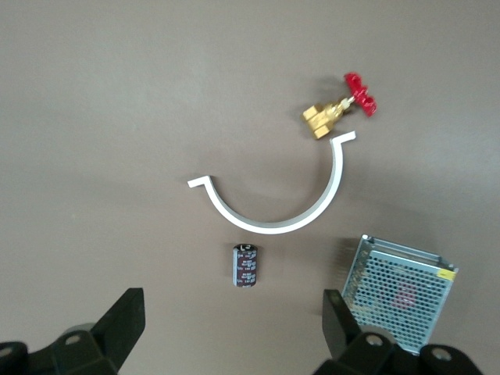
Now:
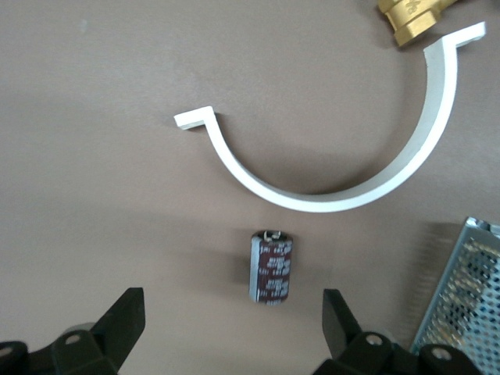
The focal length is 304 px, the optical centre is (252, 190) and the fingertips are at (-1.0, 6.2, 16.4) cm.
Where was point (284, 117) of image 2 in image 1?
[251, 178]
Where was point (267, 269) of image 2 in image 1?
[242, 267]
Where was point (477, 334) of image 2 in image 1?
[370, 304]
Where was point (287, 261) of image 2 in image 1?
[253, 262]
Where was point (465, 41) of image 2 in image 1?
[345, 140]
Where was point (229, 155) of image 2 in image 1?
[218, 203]
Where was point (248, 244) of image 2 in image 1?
[231, 252]
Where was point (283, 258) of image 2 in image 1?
[251, 261]
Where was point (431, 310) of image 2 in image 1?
[344, 291]
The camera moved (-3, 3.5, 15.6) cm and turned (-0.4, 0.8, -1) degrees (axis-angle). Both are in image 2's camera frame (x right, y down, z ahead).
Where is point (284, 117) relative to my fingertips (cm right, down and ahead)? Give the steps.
Same point in image 1: (251, 178)
Lens distortion: small
Without the rotation = (251, 178) rotated by (0.4, -0.8, 1) degrees = (247, 176)
Parallax in y = 176 - 117 = 59 px
Pixels from centre = 176 - 190 = -14 px
Depth = (focal length × move down - pixels from centre × move ahead) / parallax = (304 × 3.5 - (-14) × 15.6) / 59 = (1064 - (-218.4)) / 59 = 1282.4 / 59 = 21.7 cm
Right of the camera = (x - centre x) × depth / focal length = (284 - 252) × 21.7 / 304 = 2.3 cm
Down from the camera = (y - centre y) × depth / focal length = (117 - 190) × 21.7 / 304 = -5.2 cm
Offset = (right, down, depth) - fingertips = (2.3, -5.2, 21.7) - (-1.0, 6.2, 16.4) = (3.3, -11.4, 5.3) cm
Between the fingers? no
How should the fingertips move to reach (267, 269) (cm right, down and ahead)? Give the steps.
Same point in image 1: (242, 267)
Lens distortion: small
Without the rotation = (242, 267) rotated by (0.4, -0.8, 1) degrees = (236, 265)
Parallax in x = 236 - 267 = -31 px
Pixels from centre = 236 - 252 = -16 px
Depth = (focal length × move right - pixels from centre × move ahead) / parallax = (304 × (-3) - (-16) × 15.6) / (-31) = (-912 - (-249.6)) / (-31) = -662.4 / (-31) = 21.4 cm
Right of the camera = (x - centre x) × depth / focal length = (267 - 252) × 21.4 / 304 = 1.1 cm
Down from the camera = (y - centre y) × depth / focal length = (269 - 190) × 21.4 / 304 = 5.6 cm
Offset = (right, down, depth) - fingertips = (1.1, 5.6, 21.4) - (-1.0, 6.2, 16.4) = (2.1, -0.6, 5.0) cm
Between the fingers? no
